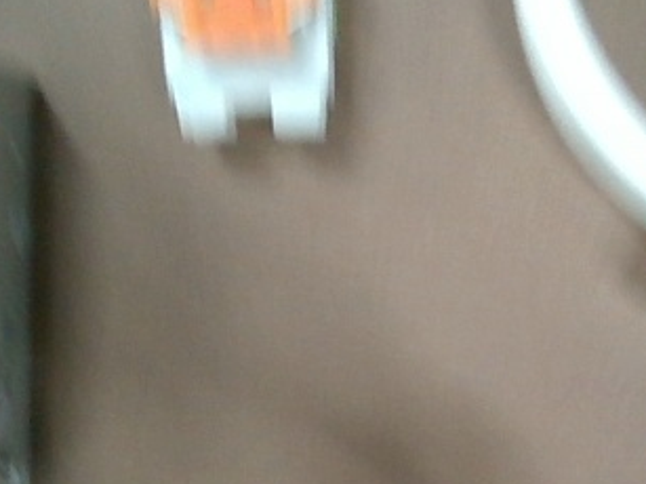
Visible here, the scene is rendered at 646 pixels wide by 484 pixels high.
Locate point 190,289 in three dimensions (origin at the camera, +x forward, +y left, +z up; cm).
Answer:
(21.0, 3.3, -1.2)

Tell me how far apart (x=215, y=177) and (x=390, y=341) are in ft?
0.194

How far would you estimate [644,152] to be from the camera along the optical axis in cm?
17.2

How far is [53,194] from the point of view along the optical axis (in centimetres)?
21.5

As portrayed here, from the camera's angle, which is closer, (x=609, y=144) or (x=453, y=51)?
(x=609, y=144)

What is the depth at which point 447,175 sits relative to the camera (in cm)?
20.0

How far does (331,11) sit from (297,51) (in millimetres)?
15

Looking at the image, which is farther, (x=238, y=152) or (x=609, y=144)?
(x=238, y=152)

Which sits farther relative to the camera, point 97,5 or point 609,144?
point 97,5

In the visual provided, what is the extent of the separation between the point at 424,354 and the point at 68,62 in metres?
0.113

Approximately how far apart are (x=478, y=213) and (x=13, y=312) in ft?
0.380

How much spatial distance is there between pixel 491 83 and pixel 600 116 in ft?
0.103

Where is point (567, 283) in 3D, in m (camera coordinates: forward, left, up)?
(0.195, -0.060, -0.010)

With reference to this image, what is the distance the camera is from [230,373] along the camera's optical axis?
0.209 metres

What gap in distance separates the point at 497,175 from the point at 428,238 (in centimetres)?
2.3

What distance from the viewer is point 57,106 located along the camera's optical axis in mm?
215

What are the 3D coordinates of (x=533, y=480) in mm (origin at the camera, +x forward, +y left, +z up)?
(197, -53, -60)

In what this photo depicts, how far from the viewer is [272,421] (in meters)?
0.208

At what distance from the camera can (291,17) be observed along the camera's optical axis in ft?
0.581

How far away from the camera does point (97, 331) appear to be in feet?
0.701

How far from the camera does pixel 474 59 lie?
0.651 feet
